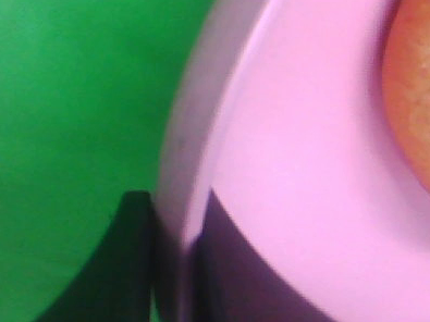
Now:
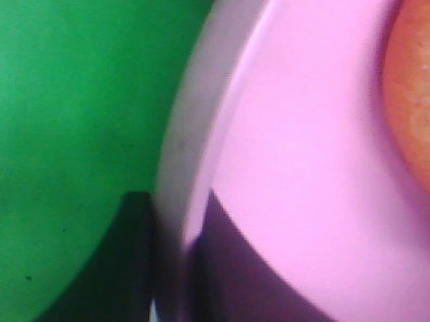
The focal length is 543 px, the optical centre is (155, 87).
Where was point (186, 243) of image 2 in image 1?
on the gripper
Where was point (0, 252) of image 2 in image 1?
hidden
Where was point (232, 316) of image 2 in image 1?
on the gripper
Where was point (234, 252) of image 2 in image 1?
on the gripper
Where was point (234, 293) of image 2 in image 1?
on the gripper
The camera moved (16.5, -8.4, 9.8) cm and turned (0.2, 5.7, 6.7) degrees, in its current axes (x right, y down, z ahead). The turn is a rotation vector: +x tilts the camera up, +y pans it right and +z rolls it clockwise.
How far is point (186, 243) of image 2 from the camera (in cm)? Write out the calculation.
In image 1: it moves with the camera, so can't triangulate
Depth ≈ 9.2 cm
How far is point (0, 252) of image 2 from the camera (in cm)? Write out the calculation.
In image 1: hidden, so can't triangulate
Depth ≈ 20.3 cm
